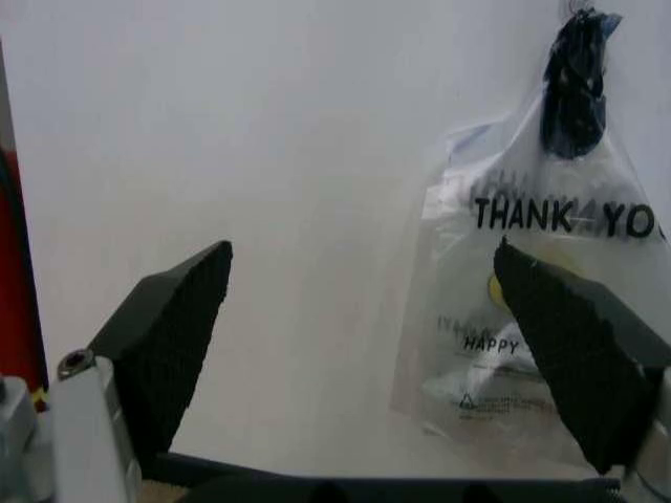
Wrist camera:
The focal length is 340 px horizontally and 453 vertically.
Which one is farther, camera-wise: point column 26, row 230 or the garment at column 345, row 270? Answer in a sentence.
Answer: I don't see the garment anywhere in the frame.
Say which is more distant from the camera: the bag at column 460, row 272 or point column 388, row 432. Answer in a sentence.
Answer: Between the bag at column 460, row 272 and point column 388, row 432, the more distant from the lens is point column 388, row 432.
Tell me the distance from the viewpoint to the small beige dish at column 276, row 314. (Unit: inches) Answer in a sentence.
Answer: The camera can't see the small beige dish from here.
